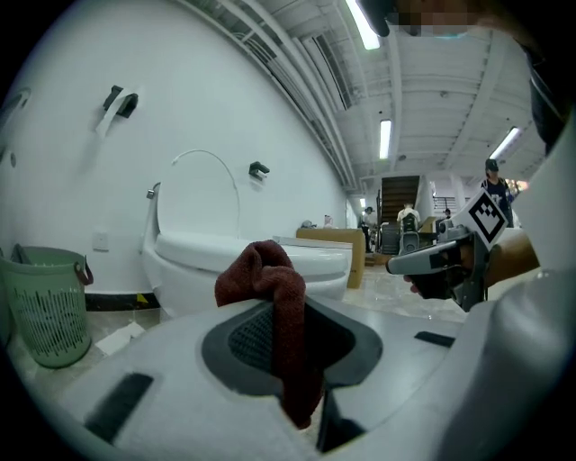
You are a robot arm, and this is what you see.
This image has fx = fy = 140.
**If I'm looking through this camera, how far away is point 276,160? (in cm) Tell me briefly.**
Its depth is about 147 cm.

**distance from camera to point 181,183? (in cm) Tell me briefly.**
Looks like 43 cm.

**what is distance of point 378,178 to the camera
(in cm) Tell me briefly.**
Somewhere near 384 cm.

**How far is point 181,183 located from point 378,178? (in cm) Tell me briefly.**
About 504 cm.

